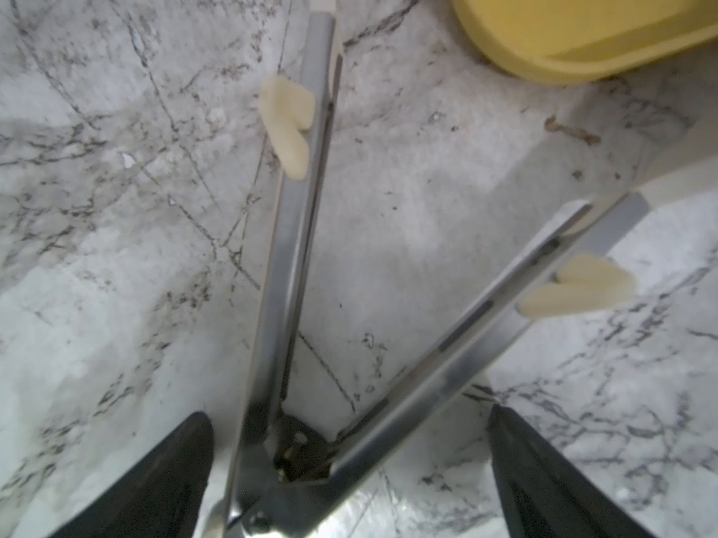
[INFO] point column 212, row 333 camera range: 3.6 inches.
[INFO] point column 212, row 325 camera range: 3.6 inches.
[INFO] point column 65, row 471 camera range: 3.6 inches.
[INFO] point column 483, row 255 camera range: 3.6 inches.
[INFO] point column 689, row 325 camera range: 3.7 inches.
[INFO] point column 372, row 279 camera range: 3.6 inches.
